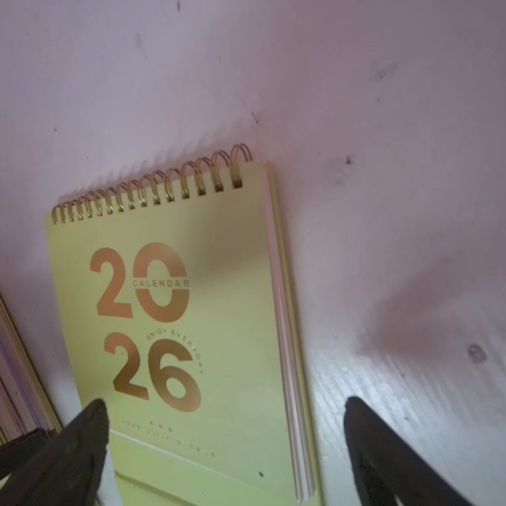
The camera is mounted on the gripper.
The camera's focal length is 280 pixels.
Q: Still short of the yellow-green calendar near (167, 246) after the jaws advance 10 cm straight ahead? Write 1 for yes and 0 for no.
A: 0
Q: Which way should the end effector shift to line up with the yellow-green calendar near (167, 246), left or right?
A: Left, I think.
Q: How big a vertical shift, in the end effector's frame, aims the gripper at the yellow-green calendar near (167, 246)?
A: Around 2.8 cm up, I think.
